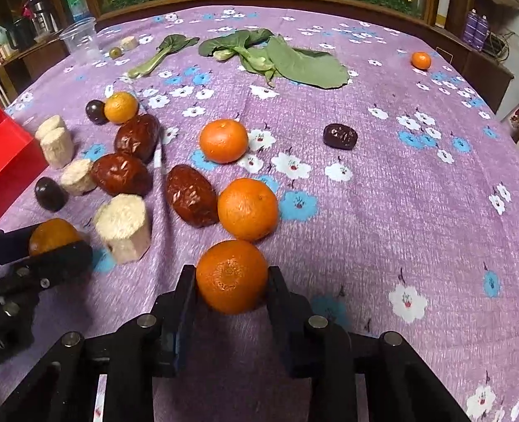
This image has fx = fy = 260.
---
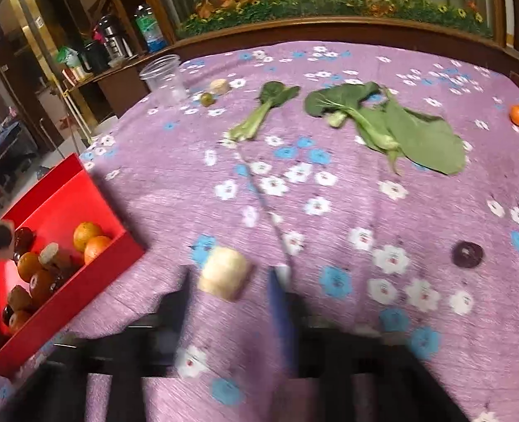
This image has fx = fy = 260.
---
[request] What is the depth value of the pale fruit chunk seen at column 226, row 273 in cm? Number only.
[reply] 16.4
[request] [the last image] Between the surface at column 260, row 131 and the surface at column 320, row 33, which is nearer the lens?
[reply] surface at column 260, row 131
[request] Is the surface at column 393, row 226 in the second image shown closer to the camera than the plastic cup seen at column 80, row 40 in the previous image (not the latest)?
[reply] Yes.
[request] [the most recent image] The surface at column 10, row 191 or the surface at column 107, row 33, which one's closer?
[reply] surface at column 107, row 33
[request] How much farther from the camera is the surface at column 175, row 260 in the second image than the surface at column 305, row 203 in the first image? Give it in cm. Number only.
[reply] 3.8
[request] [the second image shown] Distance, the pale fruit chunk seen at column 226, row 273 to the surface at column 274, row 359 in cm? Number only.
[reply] 6.4
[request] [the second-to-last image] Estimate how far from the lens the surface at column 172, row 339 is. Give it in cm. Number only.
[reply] 6.9
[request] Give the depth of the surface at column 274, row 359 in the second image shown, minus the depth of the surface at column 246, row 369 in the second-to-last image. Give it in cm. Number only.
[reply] 3.1
